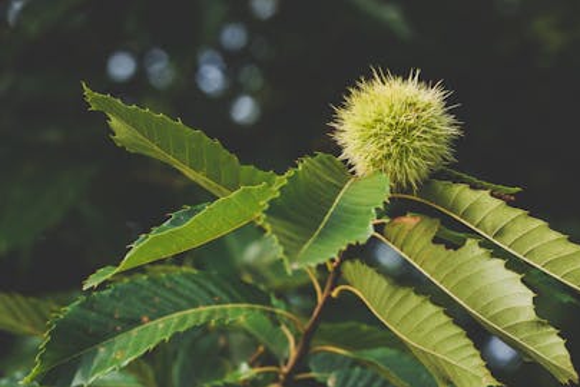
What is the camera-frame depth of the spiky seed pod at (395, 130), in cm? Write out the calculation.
Edge pixels: (331, 131), (462, 131)
Physical span across the view ≈ 6.0 cm
Span in the image = 462 - 331 = 131 px
Focal length ≈ 1510 px
Depth = focal length * physical span / span in the image = 1510 * 6.0 / 131 = 69.2 cm
